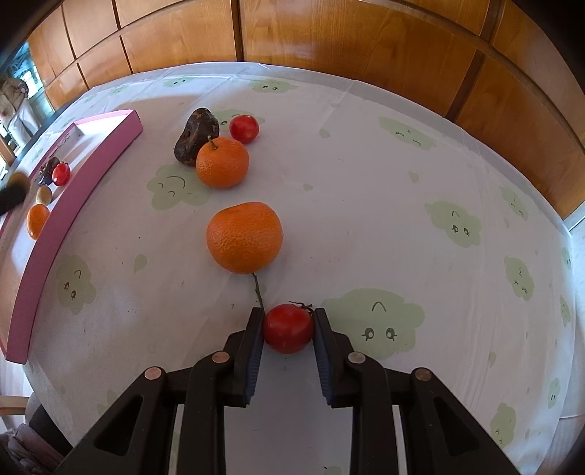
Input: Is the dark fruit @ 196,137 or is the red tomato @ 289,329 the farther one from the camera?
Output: the dark fruit
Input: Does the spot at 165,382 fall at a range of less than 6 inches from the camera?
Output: yes
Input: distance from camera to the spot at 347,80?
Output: 252 millimeters
